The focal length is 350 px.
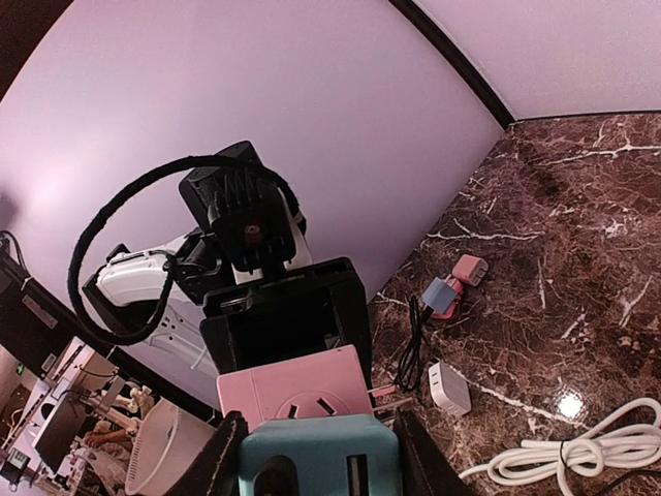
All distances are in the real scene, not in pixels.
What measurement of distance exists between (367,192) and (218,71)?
0.396 metres

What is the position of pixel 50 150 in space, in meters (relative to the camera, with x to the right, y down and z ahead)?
(-0.566, -0.206, 0.569)

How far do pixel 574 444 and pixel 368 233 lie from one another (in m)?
0.589

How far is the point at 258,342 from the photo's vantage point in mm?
222

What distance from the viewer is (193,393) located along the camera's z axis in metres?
0.749

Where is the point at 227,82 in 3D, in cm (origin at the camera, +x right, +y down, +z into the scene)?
(-18.3, -32.8, 62.8)

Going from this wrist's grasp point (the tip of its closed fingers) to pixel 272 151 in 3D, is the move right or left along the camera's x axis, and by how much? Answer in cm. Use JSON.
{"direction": "left", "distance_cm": 9.7}

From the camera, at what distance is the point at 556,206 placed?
46.0 centimetres

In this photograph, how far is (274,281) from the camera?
8.87 inches

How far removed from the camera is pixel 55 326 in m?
0.711

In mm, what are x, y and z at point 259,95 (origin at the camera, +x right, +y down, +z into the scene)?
(-121, -302, 648)

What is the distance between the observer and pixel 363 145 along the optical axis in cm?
71.2

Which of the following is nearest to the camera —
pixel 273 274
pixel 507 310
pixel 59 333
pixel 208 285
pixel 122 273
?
pixel 273 274

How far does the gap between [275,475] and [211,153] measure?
66.2cm

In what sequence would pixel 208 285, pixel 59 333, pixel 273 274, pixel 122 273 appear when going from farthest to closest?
pixel 59 333, pixel 122 273, pixel 208 285, pixel 273 274

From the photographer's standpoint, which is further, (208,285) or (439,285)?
(439,285)

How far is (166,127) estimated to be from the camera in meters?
0.621

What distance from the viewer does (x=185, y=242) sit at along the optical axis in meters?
0.358

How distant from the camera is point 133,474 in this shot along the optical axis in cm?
71.8

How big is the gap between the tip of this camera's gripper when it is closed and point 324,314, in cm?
12.7

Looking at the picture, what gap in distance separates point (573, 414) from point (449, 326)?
25.0 cm

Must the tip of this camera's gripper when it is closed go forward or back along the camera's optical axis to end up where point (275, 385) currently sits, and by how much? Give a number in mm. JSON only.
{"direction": "forward", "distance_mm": 39}

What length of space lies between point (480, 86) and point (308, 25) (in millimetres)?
420

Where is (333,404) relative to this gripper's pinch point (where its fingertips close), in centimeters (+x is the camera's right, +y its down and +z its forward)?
(0.4, 0.9, 3.6)

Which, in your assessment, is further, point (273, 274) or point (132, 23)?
point (132, 23)

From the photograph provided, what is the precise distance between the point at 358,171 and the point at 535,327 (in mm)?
471
